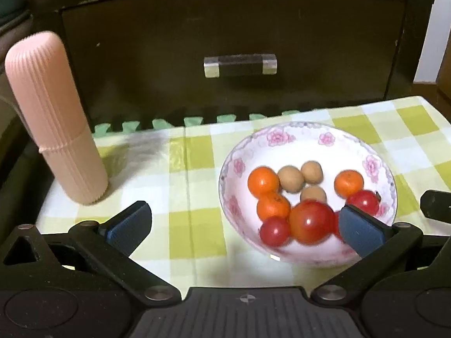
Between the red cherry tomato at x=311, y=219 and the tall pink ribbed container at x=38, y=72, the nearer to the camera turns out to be the tall pink ribbed container.
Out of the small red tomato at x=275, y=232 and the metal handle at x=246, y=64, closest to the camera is the small red tomato.
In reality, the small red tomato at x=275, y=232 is 3 cm wide.
